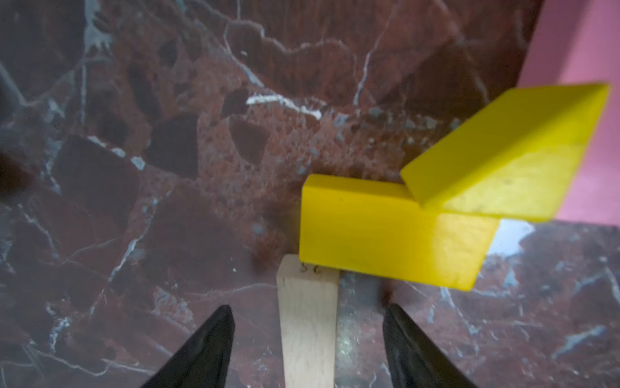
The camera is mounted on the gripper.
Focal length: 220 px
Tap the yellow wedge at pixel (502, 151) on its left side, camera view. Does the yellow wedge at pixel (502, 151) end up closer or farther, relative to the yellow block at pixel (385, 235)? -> Farther.
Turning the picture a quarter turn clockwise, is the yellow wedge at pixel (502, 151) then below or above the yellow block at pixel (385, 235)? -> Below.
